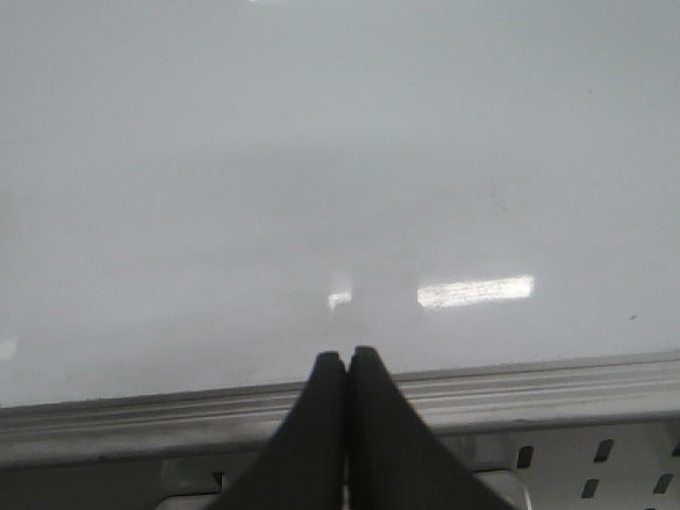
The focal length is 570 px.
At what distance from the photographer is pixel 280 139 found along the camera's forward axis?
187 millimetres

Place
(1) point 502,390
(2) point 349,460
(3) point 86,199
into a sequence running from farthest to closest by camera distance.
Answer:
(3) point 86,199 > (1) point 502,390 > (2) point 349,460

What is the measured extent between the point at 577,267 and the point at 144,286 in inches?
5.56

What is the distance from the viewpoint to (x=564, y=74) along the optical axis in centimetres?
17.5

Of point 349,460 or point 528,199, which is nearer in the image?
point 349,460

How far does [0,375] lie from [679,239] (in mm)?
226

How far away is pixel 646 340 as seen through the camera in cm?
17.4

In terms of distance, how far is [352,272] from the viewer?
187 millimetres

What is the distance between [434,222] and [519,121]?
0.04 meters

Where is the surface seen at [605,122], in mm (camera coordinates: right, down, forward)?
(82, -41, 174)

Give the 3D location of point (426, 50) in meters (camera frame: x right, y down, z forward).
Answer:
(0.027, -0.065, 0.179)

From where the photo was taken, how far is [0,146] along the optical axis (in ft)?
0.65

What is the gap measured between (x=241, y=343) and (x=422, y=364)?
0.198 feet

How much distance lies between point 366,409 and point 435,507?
2.6 centimetres

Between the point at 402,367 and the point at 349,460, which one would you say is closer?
the point at 349,460

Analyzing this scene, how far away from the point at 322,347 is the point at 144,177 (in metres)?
0.08

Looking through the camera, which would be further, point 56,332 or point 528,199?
point 56,332

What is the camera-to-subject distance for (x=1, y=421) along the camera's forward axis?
7.52 inches

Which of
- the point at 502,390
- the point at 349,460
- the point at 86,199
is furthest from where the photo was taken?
the point at 86,199

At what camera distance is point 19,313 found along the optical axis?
0.20 meters

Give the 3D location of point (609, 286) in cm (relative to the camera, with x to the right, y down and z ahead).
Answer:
(8.3, 1.0, 17.6)

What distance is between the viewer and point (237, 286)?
19.2 cm

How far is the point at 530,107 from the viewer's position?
177 millimetres
